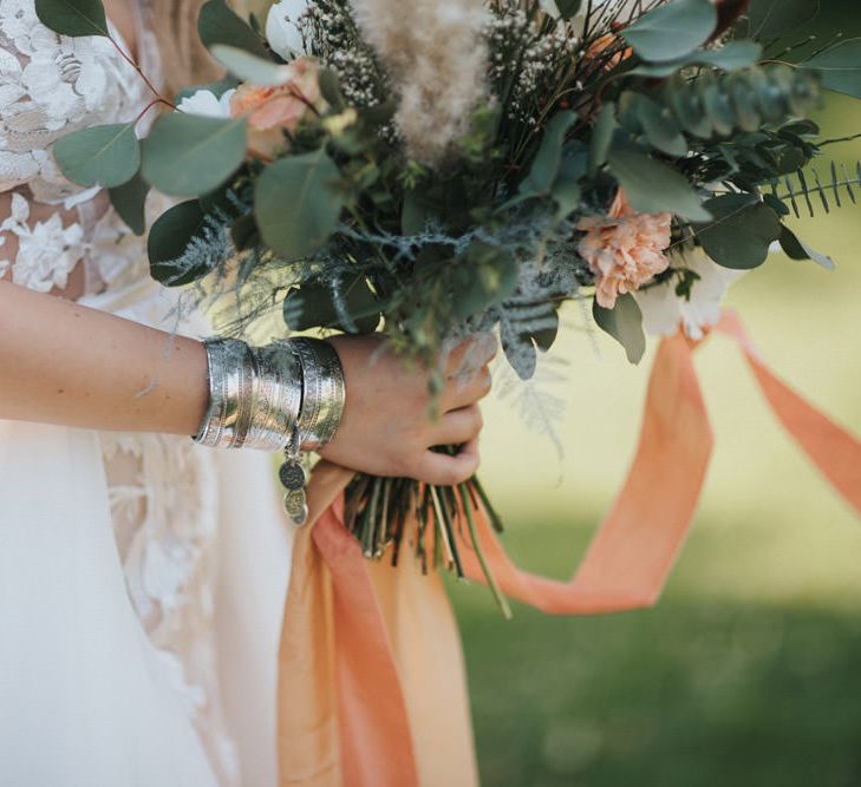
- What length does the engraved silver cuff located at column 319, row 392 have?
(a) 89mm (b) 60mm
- (b)
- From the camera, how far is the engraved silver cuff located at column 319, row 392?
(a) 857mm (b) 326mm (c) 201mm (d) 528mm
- (a)
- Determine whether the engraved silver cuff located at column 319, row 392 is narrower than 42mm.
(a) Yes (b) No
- (a)
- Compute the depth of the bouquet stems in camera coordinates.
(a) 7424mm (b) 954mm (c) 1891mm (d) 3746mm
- (b)
